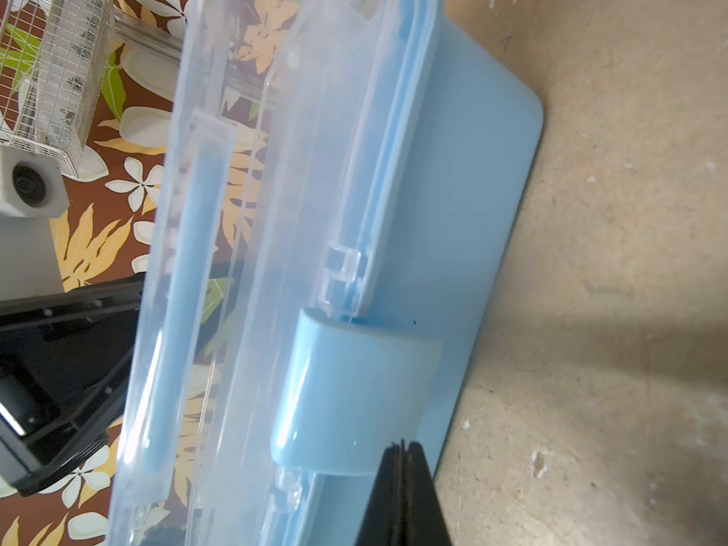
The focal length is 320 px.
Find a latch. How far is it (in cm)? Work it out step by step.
Position in the image: (353, 387)
Edges: (333, 475), (372, 327)
Size in the image = √((372 - 333)² + (475 - 327)²) = 153 px
Real size ≈ 5.0 cm
Distance = focal length × real size / size in the image = 320 × 5.0 / 153 = 10.5 cm
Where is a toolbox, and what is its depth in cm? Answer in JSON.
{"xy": [461, 222], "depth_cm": 13.3}
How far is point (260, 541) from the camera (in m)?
0.122
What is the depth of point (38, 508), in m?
0.546
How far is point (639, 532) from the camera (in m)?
0.092
